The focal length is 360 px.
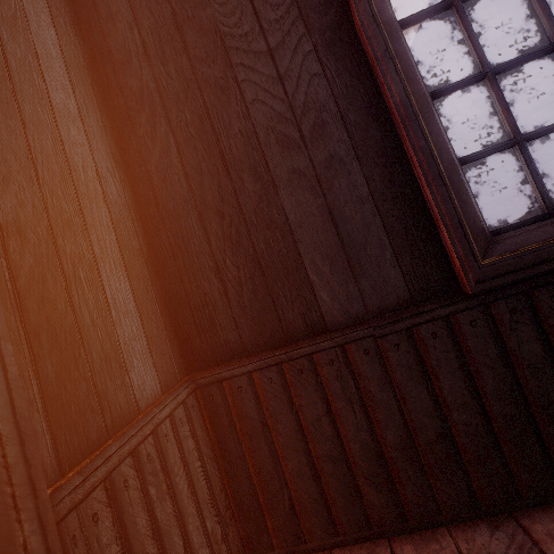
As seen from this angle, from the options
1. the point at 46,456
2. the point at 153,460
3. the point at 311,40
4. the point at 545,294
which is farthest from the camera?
the point at 311,40

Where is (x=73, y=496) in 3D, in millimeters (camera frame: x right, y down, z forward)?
(-491, 521, 879)

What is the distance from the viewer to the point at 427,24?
5.11m

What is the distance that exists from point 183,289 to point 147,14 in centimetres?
148

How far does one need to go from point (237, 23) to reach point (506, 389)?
6.79 feet

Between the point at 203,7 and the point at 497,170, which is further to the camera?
the point at 497,170

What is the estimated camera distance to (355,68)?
5.50 feet

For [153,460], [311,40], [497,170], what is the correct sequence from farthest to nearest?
[497,170] > [311,40] > [153,460]

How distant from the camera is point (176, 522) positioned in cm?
128

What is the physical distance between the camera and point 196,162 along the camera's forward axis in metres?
1.77

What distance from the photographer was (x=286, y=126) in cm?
172

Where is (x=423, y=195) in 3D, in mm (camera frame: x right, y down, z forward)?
(645, -374, 1662)

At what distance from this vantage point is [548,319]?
159cm

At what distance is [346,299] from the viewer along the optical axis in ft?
5.61

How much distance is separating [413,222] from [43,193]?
4.87 feet

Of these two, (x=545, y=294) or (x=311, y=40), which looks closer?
(x=545, y=294)

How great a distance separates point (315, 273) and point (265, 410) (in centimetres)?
66

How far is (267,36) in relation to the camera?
171 cm

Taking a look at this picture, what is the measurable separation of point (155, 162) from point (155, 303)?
28.5 inches

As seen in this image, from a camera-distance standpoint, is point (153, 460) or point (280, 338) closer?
point (153, 460)

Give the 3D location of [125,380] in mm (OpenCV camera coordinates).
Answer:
(-543, 363, 1286)

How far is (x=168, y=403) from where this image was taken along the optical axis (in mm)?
1459

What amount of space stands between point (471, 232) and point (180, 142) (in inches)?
55.1
